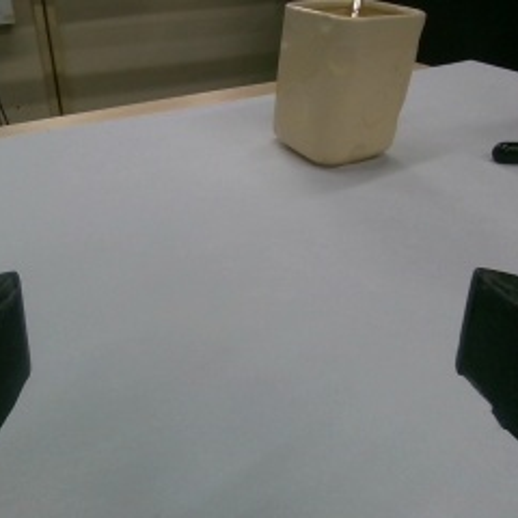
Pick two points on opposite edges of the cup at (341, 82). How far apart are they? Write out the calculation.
Actual size: about 9.5 cm
Endpoints: (279, 75), (406, 90)
Size in pixels = sqrt((406 - 279)^2 + (90 - 75)^2) = 128 px
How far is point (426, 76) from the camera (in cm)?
59.3
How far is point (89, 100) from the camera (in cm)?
154.9
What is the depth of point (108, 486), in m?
0.165
